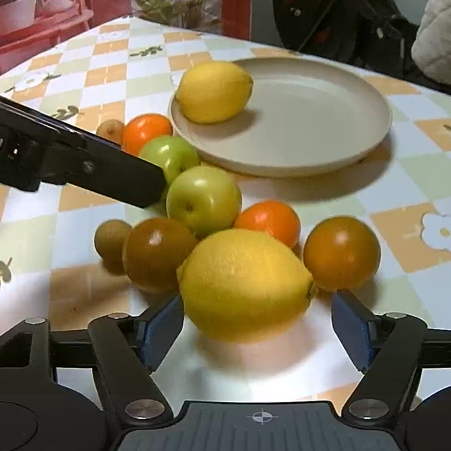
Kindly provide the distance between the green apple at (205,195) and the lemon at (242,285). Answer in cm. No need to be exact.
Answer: ~10 cm
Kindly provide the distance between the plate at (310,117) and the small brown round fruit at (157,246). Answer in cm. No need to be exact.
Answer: ~21 cm
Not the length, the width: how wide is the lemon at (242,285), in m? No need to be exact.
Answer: 0.05 m, roughly.
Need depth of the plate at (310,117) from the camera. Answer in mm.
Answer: It's roughly 341 mm from the lens.
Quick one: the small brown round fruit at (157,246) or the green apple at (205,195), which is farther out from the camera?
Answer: The farther one is the green apple.
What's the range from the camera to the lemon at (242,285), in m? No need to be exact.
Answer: Approximately 0.13 m.
